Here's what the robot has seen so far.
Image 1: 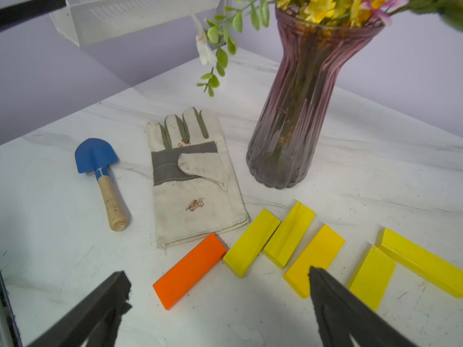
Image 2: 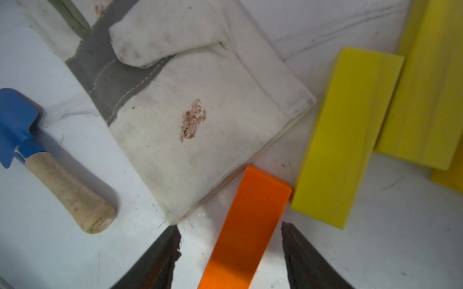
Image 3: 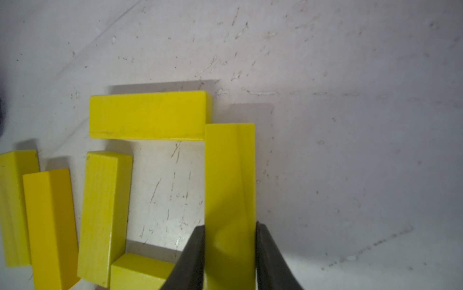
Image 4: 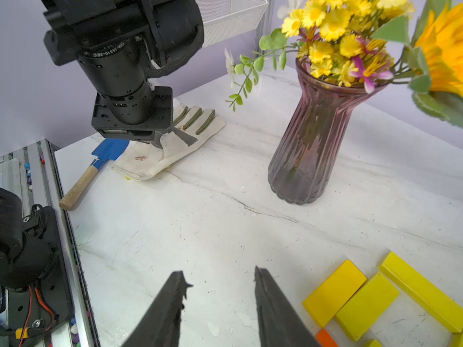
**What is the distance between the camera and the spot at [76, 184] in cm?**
35.7 centimeters

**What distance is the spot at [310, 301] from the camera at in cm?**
26.8 centimeters

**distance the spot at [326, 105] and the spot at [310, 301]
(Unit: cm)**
23.4 centimeters

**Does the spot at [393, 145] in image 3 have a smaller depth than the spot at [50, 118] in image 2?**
yes

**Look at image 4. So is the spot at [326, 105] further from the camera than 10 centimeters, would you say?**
yes

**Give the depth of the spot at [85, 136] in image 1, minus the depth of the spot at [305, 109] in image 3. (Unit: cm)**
26.4 centimeters

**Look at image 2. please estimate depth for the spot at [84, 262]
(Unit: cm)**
15.2 centimeters

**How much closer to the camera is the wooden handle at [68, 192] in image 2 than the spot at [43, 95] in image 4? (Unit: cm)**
27.9 centimeters

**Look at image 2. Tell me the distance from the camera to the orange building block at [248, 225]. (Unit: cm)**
10.3 centimeters

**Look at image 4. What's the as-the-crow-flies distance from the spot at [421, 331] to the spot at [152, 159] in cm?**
47.1 centimeters

